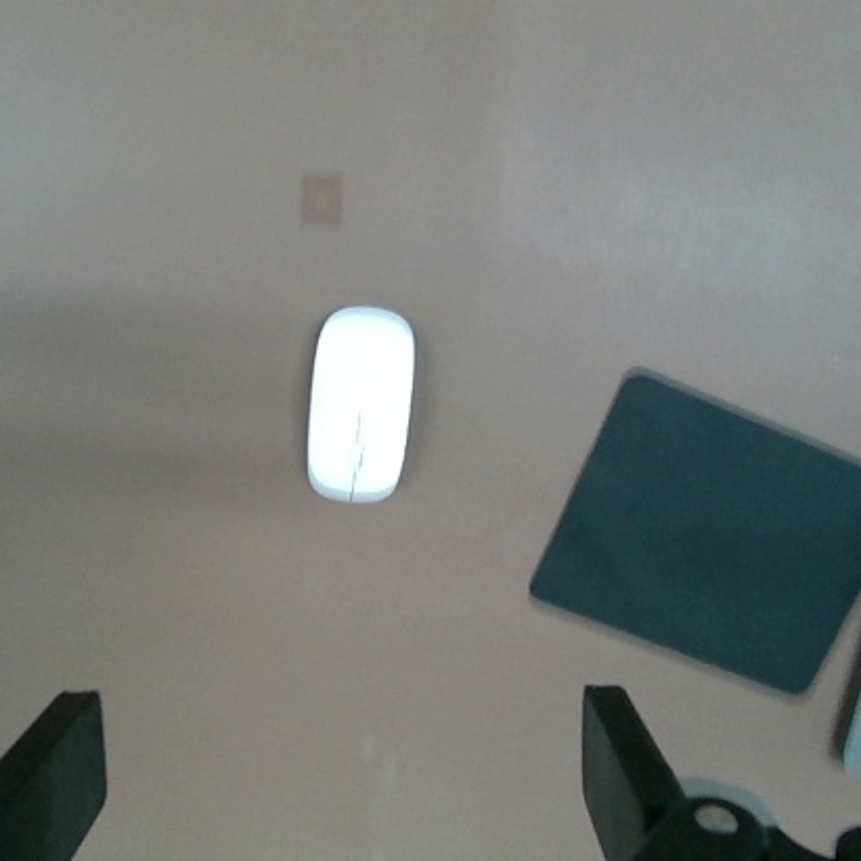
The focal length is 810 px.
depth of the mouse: 477 mm.
